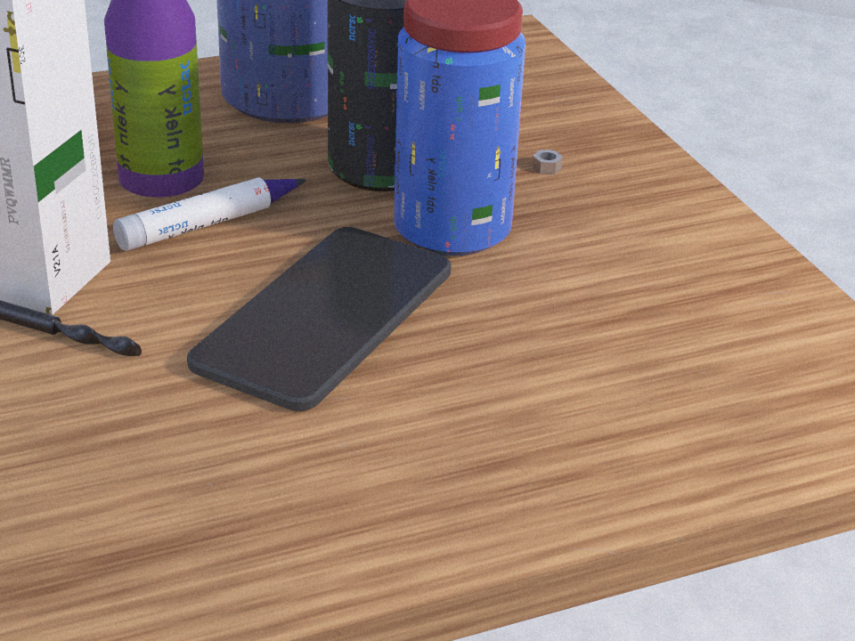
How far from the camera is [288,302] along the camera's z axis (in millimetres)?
792

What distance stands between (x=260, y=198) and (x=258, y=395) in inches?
6.96

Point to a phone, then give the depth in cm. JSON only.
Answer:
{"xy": [319, 318], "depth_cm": 78.1}

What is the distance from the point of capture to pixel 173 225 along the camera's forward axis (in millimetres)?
846

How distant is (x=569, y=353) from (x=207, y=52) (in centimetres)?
250.8

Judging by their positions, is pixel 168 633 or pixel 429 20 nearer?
pixel 168 633

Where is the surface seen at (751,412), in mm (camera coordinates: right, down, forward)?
(158, 45, 740)

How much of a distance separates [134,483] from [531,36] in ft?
1.807

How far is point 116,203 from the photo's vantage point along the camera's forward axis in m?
0.887

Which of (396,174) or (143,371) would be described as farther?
(396,174)

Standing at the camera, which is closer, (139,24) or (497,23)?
(497,23)

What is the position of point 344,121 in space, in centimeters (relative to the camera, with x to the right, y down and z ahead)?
(-4.9, -11.7, 88.8)

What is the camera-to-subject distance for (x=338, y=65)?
871mm

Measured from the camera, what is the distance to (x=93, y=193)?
79.8 cm

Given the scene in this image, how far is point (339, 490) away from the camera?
682 millimetres

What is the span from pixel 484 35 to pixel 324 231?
160mm

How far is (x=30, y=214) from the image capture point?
29.78 inches

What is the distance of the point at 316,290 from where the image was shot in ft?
2.631
